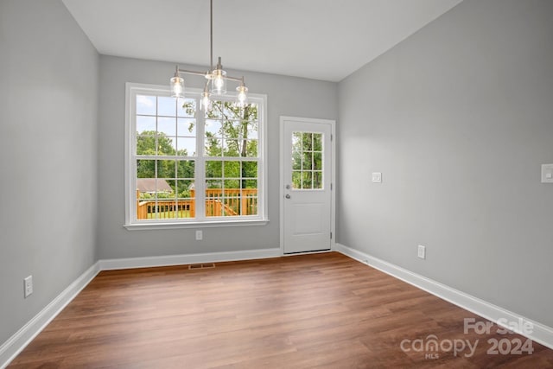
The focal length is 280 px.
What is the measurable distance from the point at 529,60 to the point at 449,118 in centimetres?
68

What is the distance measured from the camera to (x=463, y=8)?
2.44m

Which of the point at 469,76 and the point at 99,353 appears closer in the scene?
the point at 99,353

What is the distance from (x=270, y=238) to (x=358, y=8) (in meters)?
2.98

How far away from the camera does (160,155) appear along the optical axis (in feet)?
12.2

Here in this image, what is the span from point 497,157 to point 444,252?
0.98 m

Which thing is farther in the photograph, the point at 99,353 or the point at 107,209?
the point at 107,209

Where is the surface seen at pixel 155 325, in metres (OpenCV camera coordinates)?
(-0.94, 1.09, 2.16)

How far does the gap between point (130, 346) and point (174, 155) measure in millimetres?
2426

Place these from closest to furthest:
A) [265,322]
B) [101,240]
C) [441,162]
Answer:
1. [265,322]
2. [441,162]
3. [101,240]

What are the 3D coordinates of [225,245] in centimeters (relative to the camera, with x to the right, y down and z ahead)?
(-71, 85, 389)

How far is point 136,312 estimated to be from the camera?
2373 millimetres

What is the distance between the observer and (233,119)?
4.03m

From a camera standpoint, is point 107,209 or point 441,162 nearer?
point 441,162

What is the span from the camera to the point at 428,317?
89.7 inches

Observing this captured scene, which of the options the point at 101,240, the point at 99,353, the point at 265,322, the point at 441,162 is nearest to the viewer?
the point at 99,353

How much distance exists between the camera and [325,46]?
3.25 meters

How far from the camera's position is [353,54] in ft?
11.3

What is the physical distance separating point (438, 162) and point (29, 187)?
11.2ft

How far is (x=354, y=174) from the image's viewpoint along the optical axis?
4.05 metres

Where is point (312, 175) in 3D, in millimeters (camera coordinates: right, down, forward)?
(557, -134, 4344)

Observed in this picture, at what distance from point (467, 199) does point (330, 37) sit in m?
2.13

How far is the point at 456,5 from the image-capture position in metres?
2.49
